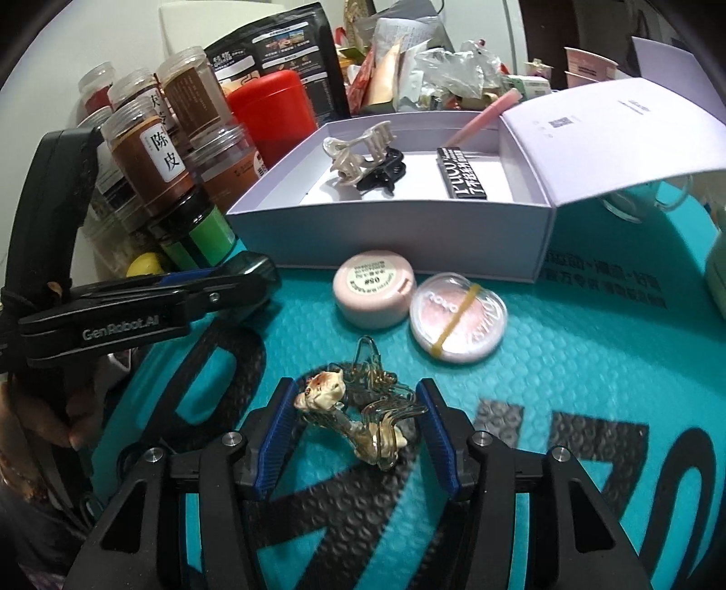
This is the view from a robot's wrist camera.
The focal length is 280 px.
1. Give me the depth of the surface at (359, 405). (Unit: cm)
11.4
2. I want the one farther from the camera, the surface at (259, 310) or the surface at (341, 531).
surface at (259, 310)
3. I'd like the distance from the camera to the surface at (256, 513). (Unit: cm)
10.7
4. Work out how far the surface at (315, 399) is from the camera's viewpoint. (Unit: cm)
10.5
5. When you look at this photo, can you tell me which of the two, the surface at (308, 454) or the surface at (158, 330), is positioned farther away from the camera that took it?
surface at (308, 454)
6. how far is the surface at (256, 513) from the surface at (308, 454) in real life
(Unit: cm)
4.5
7. Estimate the distance that separates the surface at (158, 330) and the surface at (259, 310). (Unit: cm)
10.8
8. Estimate how far the surface at (341, 531) lies from the surface at (359, 405) in the physical scene. (Unit: cm)
6.2
